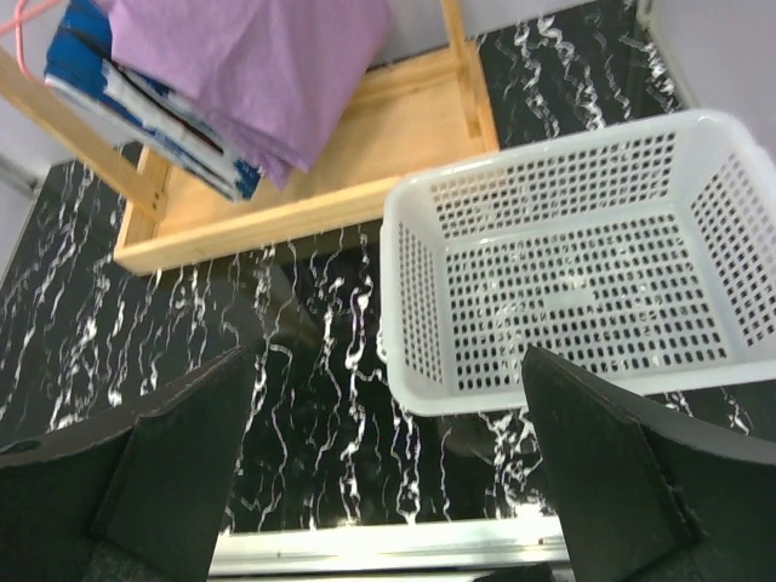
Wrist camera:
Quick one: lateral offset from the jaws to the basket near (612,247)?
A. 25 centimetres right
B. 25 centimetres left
A.
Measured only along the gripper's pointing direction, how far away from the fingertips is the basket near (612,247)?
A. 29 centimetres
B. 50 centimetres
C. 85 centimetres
A.
